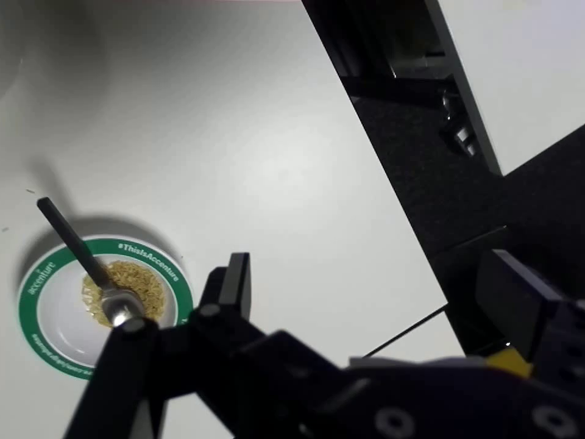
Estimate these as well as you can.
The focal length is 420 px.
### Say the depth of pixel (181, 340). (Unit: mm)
113 millimeters

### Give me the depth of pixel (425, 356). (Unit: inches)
23.1 inches

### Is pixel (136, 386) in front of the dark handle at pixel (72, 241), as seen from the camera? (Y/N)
Y

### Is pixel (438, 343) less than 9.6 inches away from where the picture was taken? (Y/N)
N

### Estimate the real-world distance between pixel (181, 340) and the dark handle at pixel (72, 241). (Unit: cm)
29.4 centimeters

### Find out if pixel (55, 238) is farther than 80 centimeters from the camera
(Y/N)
N

